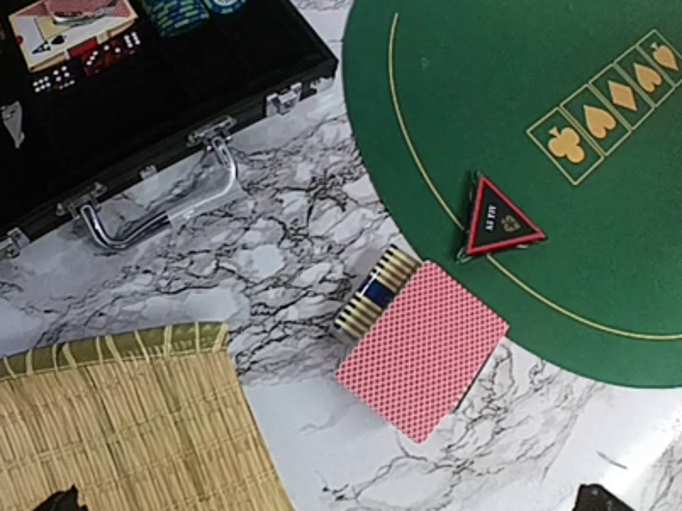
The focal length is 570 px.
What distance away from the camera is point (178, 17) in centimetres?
36.7

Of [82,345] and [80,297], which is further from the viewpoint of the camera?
[80,297]

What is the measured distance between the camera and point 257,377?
336 millimetres

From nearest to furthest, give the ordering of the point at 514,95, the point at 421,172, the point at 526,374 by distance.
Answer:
1. the point at 526,374
2. the point at 421,172
3. the point at 514,95

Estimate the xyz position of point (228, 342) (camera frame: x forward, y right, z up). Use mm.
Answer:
(340, -68, -53)

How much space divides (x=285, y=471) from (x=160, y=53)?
0.965ft

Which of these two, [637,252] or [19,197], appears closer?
[19,197]

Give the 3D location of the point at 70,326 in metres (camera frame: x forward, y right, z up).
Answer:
(0.330, -0.169, -0.046)

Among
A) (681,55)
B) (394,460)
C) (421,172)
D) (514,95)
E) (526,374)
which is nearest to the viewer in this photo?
(394,460)

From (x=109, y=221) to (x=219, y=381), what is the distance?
0.133 meters

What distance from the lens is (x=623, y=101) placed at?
1.450 ft

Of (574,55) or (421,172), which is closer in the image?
(421,172)

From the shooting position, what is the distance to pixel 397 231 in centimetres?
37.8

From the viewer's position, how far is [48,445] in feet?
0.972

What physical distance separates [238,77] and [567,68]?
0.275 meters

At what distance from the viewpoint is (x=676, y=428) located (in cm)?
35.4

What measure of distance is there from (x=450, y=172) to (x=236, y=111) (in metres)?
0.154

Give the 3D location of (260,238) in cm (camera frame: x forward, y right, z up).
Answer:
(36.5, -5.2, 1.1)

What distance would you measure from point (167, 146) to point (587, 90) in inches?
13.35

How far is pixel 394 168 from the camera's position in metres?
0.391

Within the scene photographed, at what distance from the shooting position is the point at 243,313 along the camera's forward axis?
1.141 feet

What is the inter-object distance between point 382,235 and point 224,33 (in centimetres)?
19.0

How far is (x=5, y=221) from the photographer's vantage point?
314mm
